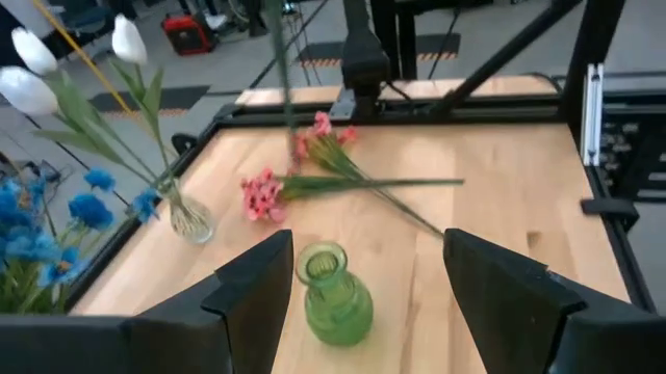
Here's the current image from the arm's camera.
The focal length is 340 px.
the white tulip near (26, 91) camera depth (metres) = 0.30
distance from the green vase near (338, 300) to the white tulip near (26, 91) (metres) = 0.34
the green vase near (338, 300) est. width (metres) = 0.07
